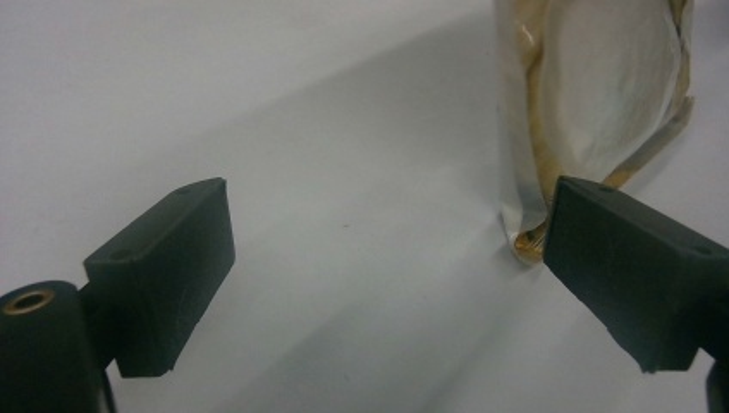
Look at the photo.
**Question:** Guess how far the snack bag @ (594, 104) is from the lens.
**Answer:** About 121 mm

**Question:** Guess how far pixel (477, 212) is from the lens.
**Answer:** About 159 mm

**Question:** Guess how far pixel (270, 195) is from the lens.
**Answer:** About 162 mm

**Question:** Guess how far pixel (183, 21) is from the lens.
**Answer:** About 268 mm

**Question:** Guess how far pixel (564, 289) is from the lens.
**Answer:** About 137 mm

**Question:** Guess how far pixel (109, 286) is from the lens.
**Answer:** About 65 mm

